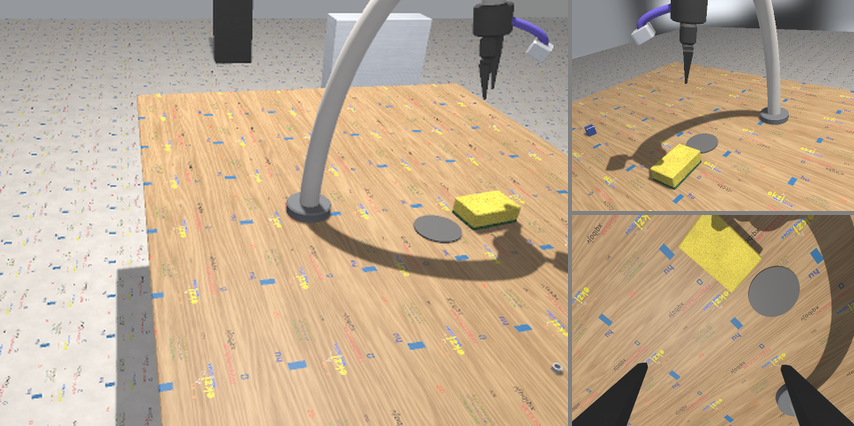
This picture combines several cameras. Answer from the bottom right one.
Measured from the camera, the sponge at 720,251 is 26.9 cm away.
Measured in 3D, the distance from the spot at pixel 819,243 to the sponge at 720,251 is 17.1 cm.
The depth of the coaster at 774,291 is 32.5 cm.
